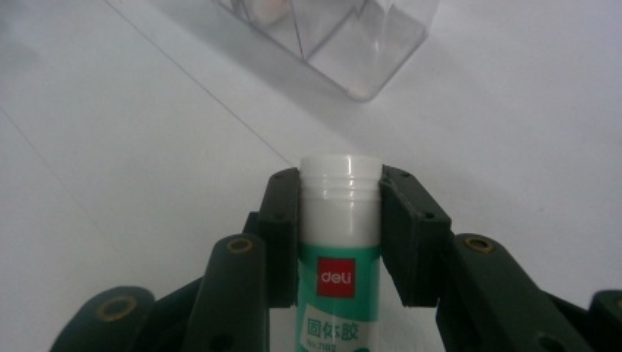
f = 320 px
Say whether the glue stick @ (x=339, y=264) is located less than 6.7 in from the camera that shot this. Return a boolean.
true

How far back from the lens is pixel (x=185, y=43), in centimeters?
18.9 cm

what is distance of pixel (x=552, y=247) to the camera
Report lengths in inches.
5.5 in

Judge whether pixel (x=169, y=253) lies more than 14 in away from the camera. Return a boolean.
false

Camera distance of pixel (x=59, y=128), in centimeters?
18.4 cm

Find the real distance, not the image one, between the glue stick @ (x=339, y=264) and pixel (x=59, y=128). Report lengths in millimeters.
194 mm

